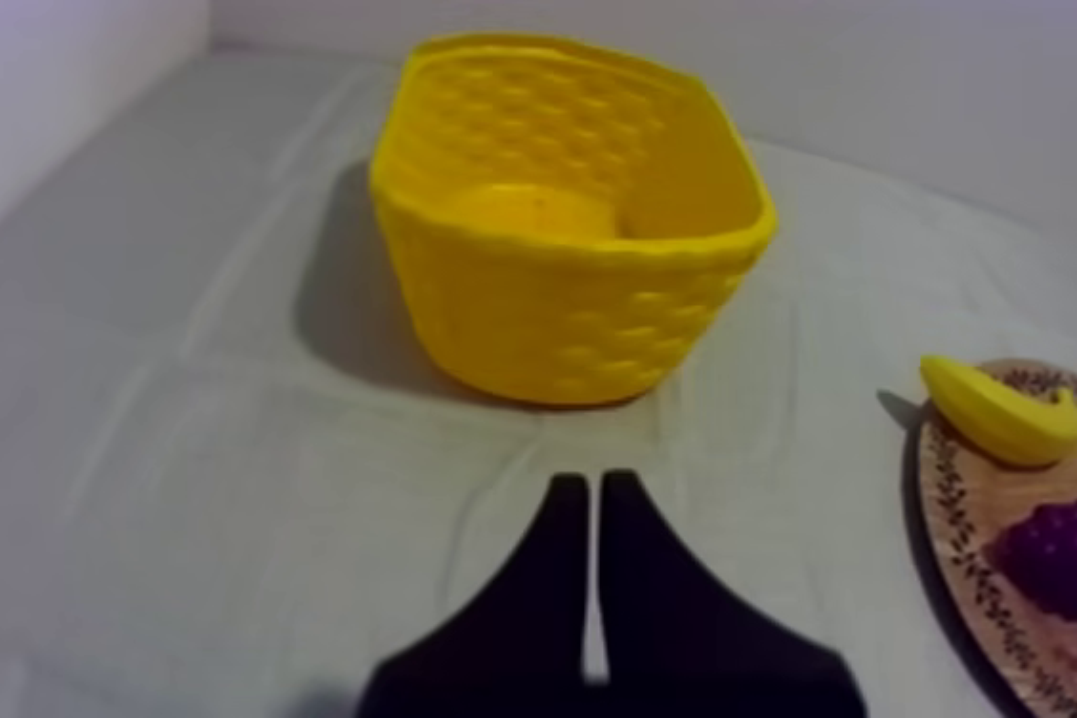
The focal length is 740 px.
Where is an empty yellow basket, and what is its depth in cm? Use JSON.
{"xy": [573, 306], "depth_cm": 31.1}
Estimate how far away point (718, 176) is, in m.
0.40
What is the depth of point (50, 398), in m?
0.32
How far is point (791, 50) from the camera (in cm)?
64.2
